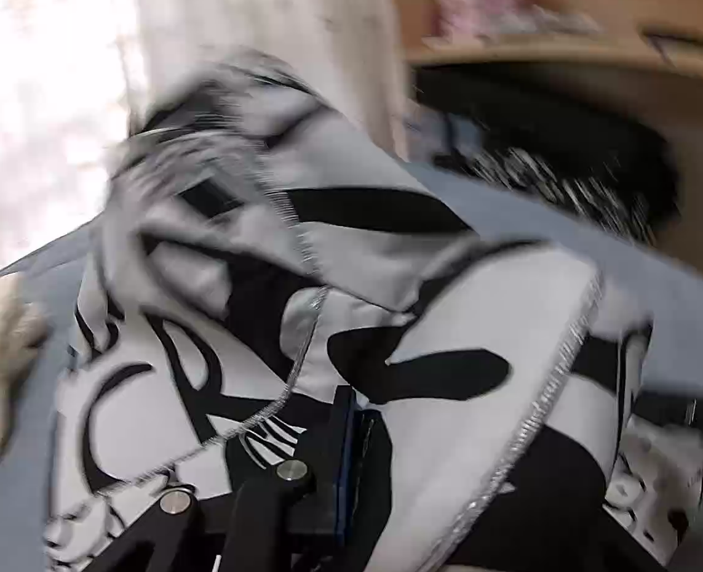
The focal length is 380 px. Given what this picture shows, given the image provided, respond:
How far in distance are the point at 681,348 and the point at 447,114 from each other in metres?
0.990

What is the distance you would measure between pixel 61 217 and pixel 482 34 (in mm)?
1314

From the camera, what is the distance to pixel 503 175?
0.840m

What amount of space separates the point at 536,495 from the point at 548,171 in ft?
2.693

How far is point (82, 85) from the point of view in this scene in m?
0.811

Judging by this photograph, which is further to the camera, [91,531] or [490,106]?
[490,106]

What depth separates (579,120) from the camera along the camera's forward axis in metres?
0.650

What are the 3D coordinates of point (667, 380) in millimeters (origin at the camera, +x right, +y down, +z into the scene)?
(214, 62, 186)

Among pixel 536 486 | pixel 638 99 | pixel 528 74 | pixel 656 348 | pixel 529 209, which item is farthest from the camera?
pixel 528 74

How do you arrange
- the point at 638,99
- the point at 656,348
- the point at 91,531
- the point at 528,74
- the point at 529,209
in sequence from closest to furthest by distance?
the point at 91,531 < the point at 656,348 < the point at 529,209 < the point at 638,99 < the point at 528,74

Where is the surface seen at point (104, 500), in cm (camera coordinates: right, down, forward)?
(-12.5, 10.4, 13.7)

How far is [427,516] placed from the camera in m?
0.060

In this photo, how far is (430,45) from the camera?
908 millimetres

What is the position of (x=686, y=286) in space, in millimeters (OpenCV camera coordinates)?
(324, -4, 262)

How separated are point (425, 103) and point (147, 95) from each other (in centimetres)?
83.8

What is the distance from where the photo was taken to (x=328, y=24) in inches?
37.89

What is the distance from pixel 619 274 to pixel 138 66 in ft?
4.117

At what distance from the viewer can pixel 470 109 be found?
34.43 inches

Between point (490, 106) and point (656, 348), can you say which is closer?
point (656, 348)

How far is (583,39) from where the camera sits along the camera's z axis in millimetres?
535

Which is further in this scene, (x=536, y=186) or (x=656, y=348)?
(x=536, y=186)

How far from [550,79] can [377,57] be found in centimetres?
57.5

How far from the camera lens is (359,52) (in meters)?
1.047
